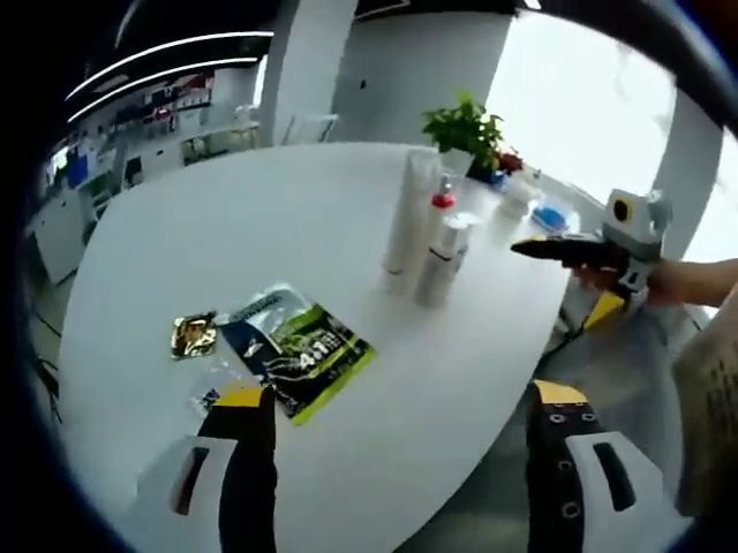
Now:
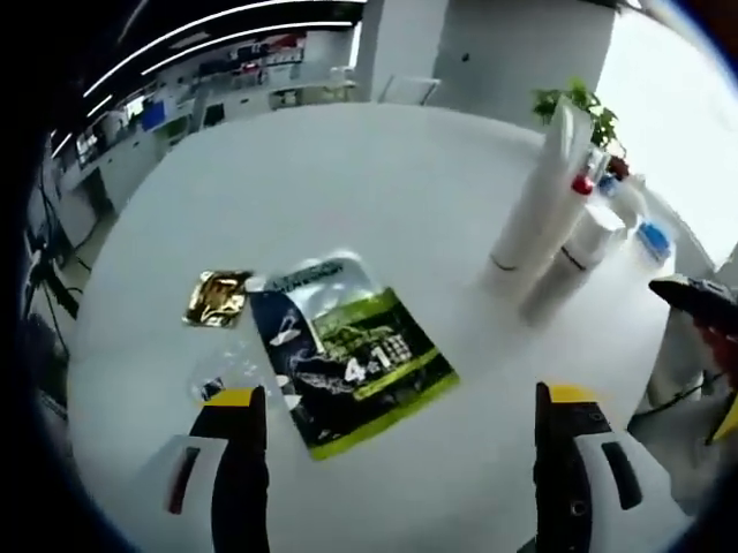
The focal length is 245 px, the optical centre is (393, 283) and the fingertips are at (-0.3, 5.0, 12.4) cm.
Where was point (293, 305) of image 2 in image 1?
[253, 328]
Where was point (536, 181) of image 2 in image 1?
[401, 209]
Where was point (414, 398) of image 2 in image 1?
[349, 368]
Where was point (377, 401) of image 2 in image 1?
[326, 376]
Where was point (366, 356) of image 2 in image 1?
[311, 349]
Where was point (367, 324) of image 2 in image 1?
[307, 329]
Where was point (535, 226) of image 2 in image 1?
[408, 238]
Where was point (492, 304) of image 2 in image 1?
[392, 299]
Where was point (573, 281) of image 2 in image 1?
[444, 270]
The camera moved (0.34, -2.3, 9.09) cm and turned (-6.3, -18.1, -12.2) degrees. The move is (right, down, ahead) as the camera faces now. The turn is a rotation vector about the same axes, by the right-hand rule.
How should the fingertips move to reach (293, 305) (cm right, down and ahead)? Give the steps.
Match in image 1: (253, 328)
Lens distortion: too large to triangulate
Depth ≈ 19.3 cm
Right of the camera ≈ -8.4 cm
Down from the camera ≈ 1.9 cm
Offset = (right, down, depth) - fingertips = (-8.4, 1.9, 19.3) - (-0.3, 5.0, 12.4) = (-8.1, -3.1, 6.9) cm
If I closed now, would that point be between the fingertips? no
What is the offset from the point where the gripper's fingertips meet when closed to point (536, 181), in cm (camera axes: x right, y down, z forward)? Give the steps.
Match in image 1: (401, 209)
Lens distortion: too large to triangulate
Depth ≈ 14.3 cm
Right of the camera ≈ 10.4 cm
Down from the camera ≈ -7.3 cm
Offset = (right, down, depth) - fingertips = (10.4, -7.3, 14.3) - (-0.3, 5.0, 12.4) = (10.7, -12.3, 1.9) cm
If I closed now, would that point be between the fingertips? no
